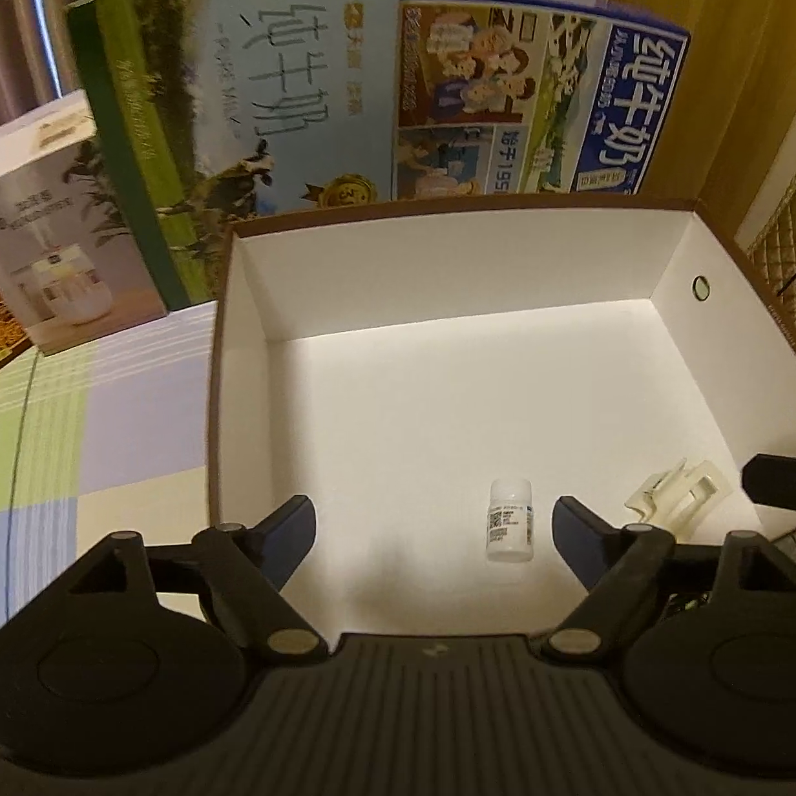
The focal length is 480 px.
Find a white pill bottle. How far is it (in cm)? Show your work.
Location: (510, 514)
Opposite edges: (487, 520), (533, 520)
Apparent size = 533 - 487 = 46 px
Physical size ~ 2.7 cm
Depth = focal length * physical size / apparent size = 480 * 2.7 / 46 = 28.2 cm
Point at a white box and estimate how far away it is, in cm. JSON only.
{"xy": [420, 354], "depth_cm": 35.9}
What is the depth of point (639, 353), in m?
0.376
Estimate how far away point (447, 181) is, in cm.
41.1
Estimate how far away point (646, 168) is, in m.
0.442
